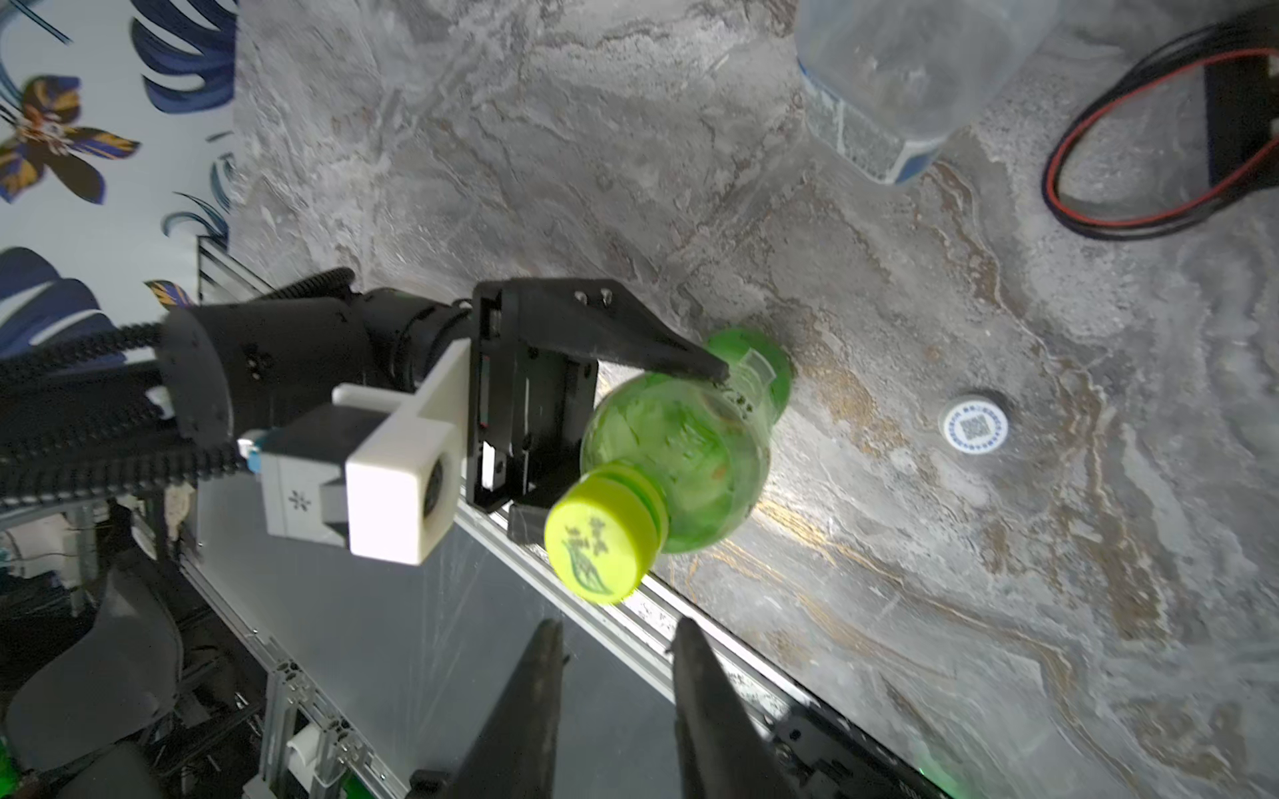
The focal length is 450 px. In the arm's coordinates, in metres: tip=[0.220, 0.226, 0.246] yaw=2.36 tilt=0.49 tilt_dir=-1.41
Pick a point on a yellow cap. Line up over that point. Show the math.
Yellow cap: pixel (606, 523)
Spot straight below the gripper: (688, 532)
Offset right in the image ≈ -0.013 m
Offset up in the image ≈ 0.015 m
Image right, in the arm's axes = (cos(yaw), sin(yaw)) = (cos(2.36), sin(2.36)) = (-0.710, 0.704)
Image up, in the arm's axes = (-sin(yaw), cos(yaw)) = (-0.704, -0.710)
Move = offset right × image right + offset up × image up = -0.013 × (-0.710, 0.704) + 0.015 × (-0.704, -0.710) = (-0.001, -0.020) m
Goal = tip + move = (0.220, 0.226) + (-0.001, -0.020) = (0.219, 0.206) m
Length of the move = √((-0.001)² + (-0.020)²) = 0.02002 m
Lined up before the move (within 0.02 m)? 0.02002 ≥ 0.02, so no
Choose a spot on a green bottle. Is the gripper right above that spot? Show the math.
Green bottle: pixel (668, 489)
Spot straight below the gripper: (688, 532)
Offset right in the image ≈ -0.007 m
Offset up in the image ≈ 0.013 m
Image right, in the arm's axes = (cos(yaw), sin(yaw)) = (cos(2.36), sin(2.36)) = (-0.710, 0.704)
Image up, in the arm's axes = (-sin(yaw), cos(yaw)) = (-0.704, -0.710)
Move = offset right × image right + offset up × image up = -0.007 × (-0.710, 0.704) + 0.013 × (-0.704, -0.710) = (-0.004, -0.014) m
Goal = tip + move = (0.220, 0.226) + (-0.004, -0.014) = (0.216, 0.212) m
Length of the move = √((-0.004)² + (-0.014)²) = 0.015 m
Lined up (within 0.02 m)? 0.015 < 0.02, so yes
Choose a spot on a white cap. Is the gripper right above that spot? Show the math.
White cap: pixel (974, 420)
Spot straight below the gripper: (688, 532)
Offset right in the image ≈ 0.118 m
Offset up in the image ≈ 0.007 m
Image right, in the arm's axes = (cos(yaw), sin(yaw)) = (cos(2.36), sin(2.36)) = (-0.710, 0.704)
Image up, in the arm's axes = (-sin(yaw), cos(yaw)) = (-0.704, -0.710)
Move = offset right × image right + offset up × image up = 0.118 × (-0.710, 0.704) + 0.007 × (-0.704, -0.710) = (-0.089, 0.078) m
Goal = tip + move = (0.220, 0.226) + (-0.089, 0.078) = (0.131, 0.304) m
Length of the move = √((-0.089)² + 0.078²) = 0.118 m
Lined up (within 0.02 m)? 0.118 ≥ 0.02, so no
